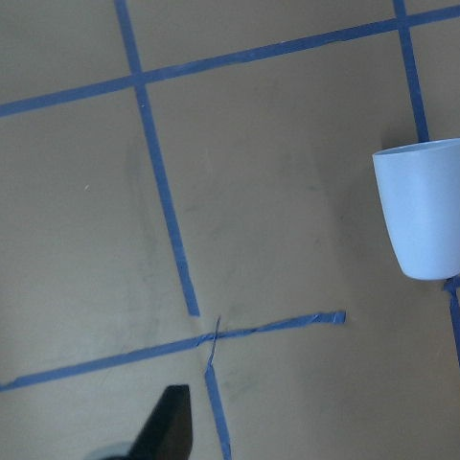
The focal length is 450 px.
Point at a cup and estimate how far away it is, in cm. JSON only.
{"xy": [425, 177], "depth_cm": 33.3}
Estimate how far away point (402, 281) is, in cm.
41.3
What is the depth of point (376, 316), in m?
0.415
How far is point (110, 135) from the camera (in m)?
0.388
